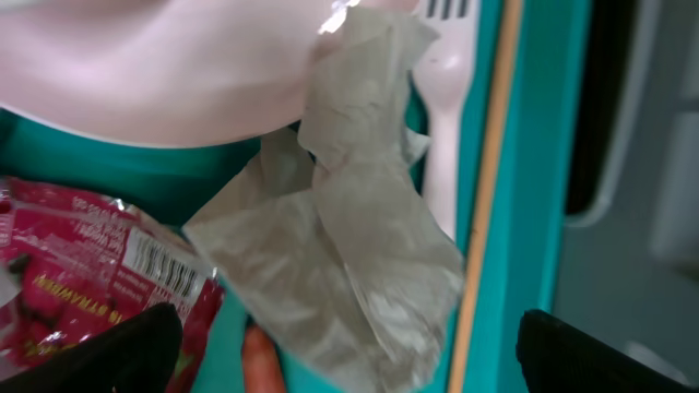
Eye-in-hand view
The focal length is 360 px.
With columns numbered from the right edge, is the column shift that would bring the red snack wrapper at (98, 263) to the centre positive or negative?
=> negative
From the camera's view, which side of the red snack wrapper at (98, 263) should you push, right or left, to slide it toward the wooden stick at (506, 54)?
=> left
